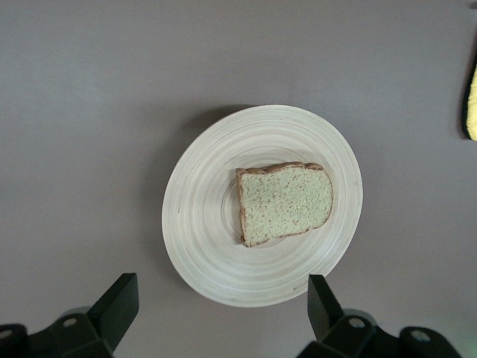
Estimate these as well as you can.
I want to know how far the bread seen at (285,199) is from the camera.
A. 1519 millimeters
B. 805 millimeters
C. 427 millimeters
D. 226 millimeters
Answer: C. 427 millimeters
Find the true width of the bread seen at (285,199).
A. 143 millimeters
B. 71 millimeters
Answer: A. 143 millimeters
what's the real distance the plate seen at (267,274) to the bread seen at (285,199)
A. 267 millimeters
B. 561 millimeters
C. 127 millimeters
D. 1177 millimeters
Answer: C. 127 millimeters
